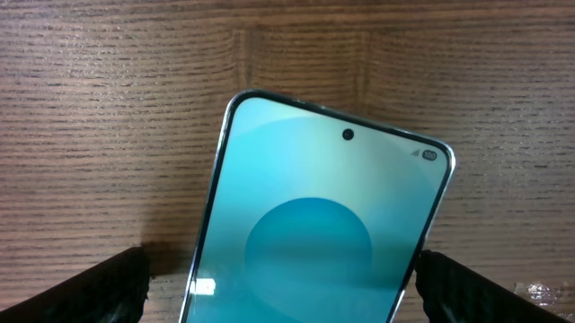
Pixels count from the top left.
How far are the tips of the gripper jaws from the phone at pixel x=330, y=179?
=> 32 millimeters
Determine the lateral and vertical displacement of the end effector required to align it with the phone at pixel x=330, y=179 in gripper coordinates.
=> 14 millimeters to the right and 26 millimeters up
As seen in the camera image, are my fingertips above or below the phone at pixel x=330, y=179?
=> below
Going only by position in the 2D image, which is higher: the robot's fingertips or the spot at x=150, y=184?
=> the spot at x=150, y=184
